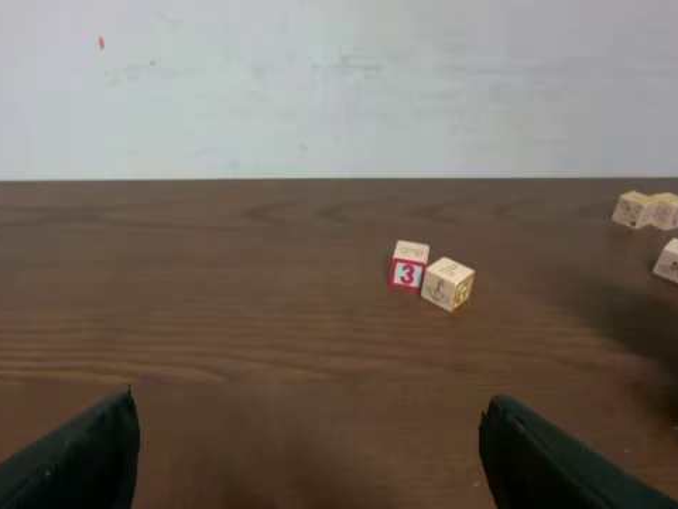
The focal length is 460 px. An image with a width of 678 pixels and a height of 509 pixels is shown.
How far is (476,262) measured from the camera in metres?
0.459

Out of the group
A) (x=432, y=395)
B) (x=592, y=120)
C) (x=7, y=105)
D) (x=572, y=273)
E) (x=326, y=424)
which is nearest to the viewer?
(x=326, y=424)

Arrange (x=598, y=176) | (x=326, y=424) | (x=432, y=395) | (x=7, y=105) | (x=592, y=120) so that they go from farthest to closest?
(x=598, y=176) > (x=592, y=120) > (x=7, y=105) > (x=432, y=395) > (x=326, y=424)

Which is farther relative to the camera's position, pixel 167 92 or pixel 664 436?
pixel 167 92

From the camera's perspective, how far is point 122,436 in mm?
85

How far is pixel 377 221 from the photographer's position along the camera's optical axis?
1.721ft

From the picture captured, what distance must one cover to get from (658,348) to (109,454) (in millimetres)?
405

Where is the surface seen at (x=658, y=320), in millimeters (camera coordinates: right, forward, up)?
(266, 395, -55)

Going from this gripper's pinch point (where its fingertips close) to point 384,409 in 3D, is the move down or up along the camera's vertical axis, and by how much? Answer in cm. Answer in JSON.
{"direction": "down", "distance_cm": 6.7}

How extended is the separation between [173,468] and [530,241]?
40.8cm

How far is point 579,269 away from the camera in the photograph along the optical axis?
456 millimetres

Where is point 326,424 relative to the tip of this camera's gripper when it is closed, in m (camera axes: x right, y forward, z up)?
(-0.001, 0.193, -0.073)

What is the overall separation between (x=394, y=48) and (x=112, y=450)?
21.45 inches

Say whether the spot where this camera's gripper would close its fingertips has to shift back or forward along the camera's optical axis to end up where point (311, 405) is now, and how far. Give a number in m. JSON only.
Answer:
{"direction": "forward", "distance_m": 0.206}

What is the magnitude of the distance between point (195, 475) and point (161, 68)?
0.459 metres

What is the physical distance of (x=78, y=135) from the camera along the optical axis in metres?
0.561

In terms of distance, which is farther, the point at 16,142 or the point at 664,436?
the point at 16,142

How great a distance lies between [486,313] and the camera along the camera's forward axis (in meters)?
0.392

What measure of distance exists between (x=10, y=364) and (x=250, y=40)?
407mm

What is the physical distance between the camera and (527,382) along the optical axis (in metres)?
0.328

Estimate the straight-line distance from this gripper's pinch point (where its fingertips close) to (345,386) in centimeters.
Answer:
22.8

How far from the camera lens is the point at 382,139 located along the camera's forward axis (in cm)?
59.7

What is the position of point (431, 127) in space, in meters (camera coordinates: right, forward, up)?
(0.117, 0.594, 0.162)

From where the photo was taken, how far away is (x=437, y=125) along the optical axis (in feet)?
1.945

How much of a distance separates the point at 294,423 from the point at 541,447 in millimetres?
235

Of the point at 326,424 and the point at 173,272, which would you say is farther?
the point at 173,272

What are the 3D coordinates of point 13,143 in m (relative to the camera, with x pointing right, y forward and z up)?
(-0.417, 0.558, 0.142)
